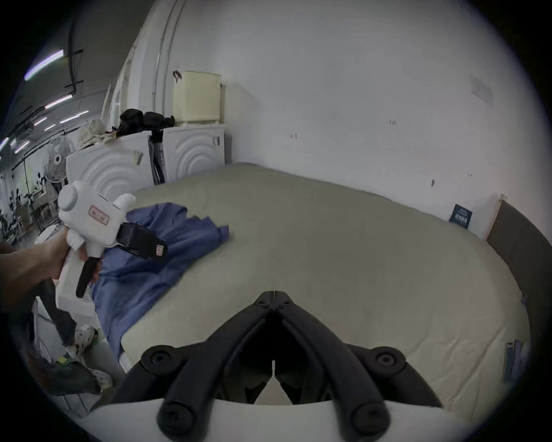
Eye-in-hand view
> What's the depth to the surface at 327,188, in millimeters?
853 mm
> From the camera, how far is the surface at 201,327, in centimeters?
20.4 cm
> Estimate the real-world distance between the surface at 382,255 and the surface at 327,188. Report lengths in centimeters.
55.1 cm
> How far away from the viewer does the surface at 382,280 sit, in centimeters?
29.6 cm
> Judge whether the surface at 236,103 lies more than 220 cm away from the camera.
no
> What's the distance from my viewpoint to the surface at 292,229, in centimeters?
45.8 cm
